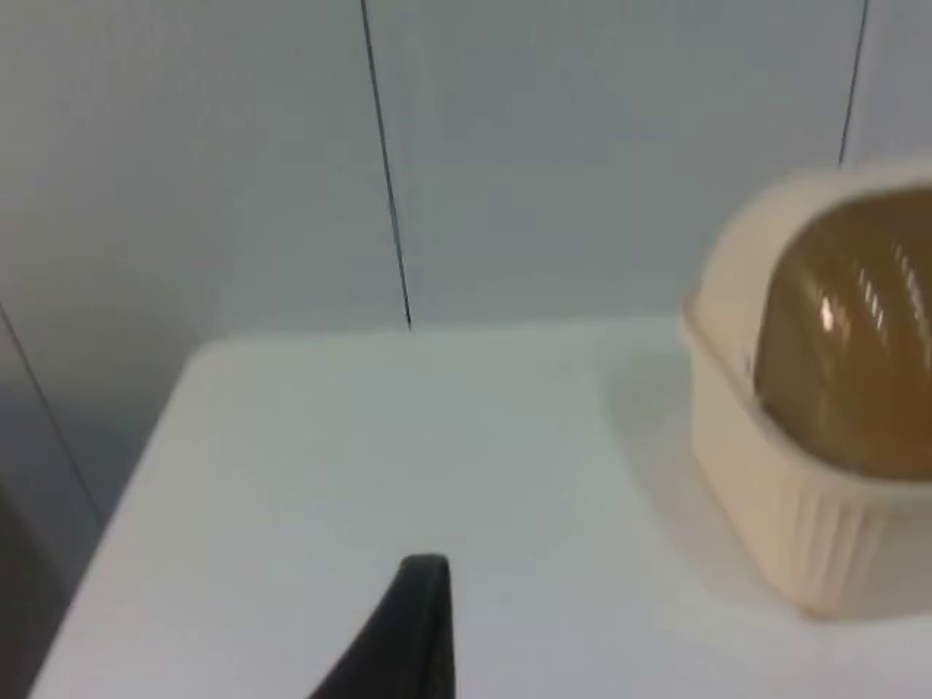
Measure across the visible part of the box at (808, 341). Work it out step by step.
Real span ≈ 27.0 cm
Opposite edges: (808, 172), (808, 613)
Apparent span = 613 - 172 = 441 px
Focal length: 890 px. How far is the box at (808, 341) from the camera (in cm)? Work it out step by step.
Depth = focal length · real span / apparent span = 890 · 27.0 / 441 = 54.5 cm
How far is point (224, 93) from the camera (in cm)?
74.6
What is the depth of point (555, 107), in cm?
75.4
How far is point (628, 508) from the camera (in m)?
0.647
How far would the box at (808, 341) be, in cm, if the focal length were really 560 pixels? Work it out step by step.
Depth = focal length · real span / apparent span = 560 · 27.0 / 441 = 34.3 cm
